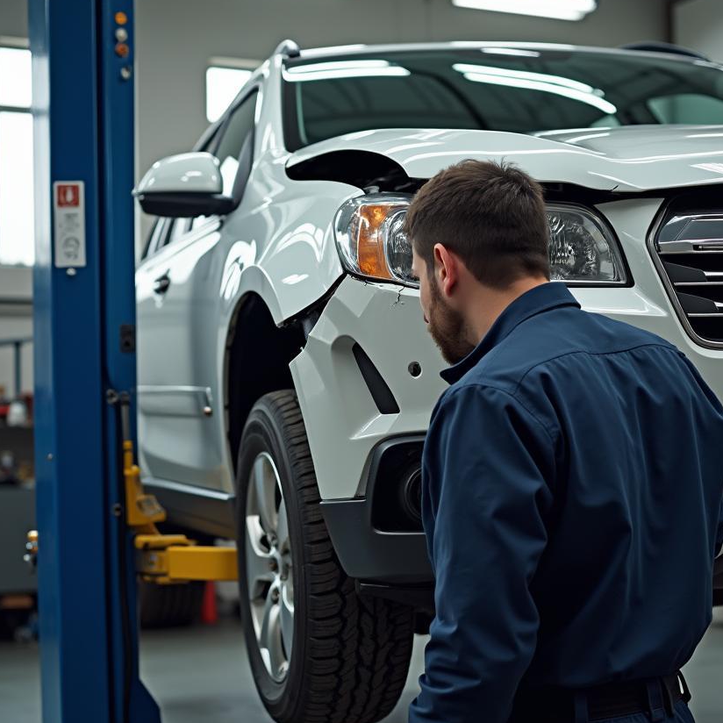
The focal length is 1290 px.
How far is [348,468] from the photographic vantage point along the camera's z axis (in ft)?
7.83

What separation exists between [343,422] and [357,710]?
0.70 metres

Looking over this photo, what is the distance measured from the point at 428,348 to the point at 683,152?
2.07ft

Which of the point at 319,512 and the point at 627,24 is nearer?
the point at 319,512

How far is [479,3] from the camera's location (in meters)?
10.1

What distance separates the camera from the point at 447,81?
343 centimetres

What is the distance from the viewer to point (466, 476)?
4.09 ft

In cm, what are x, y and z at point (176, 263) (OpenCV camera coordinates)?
(-54, -29, 379)

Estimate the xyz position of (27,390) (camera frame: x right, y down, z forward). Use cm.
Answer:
(-210, 19, 809)

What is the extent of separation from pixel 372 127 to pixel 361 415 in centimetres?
107

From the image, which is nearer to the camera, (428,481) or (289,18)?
(428,481)

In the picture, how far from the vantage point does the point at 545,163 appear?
2.37 metres

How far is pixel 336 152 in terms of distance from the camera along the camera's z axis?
267cm

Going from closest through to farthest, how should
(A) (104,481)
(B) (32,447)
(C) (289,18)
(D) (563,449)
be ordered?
(D) (563,449)
(A) (104,481)
(B) (32,447)
(C) (289,18)

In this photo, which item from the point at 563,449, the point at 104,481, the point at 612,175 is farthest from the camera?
the point at 104,481

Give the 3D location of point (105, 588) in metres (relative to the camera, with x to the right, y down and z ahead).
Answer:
(-0.61, 0.54, 3.05)

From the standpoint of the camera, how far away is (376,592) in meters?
2.41

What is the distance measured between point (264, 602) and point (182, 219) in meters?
1.79

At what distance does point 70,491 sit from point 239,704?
1.86m

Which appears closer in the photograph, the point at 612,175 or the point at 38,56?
the point at 612,175

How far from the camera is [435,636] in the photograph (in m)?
1.24

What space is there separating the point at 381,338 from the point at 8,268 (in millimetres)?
6438

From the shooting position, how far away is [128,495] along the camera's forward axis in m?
3.08
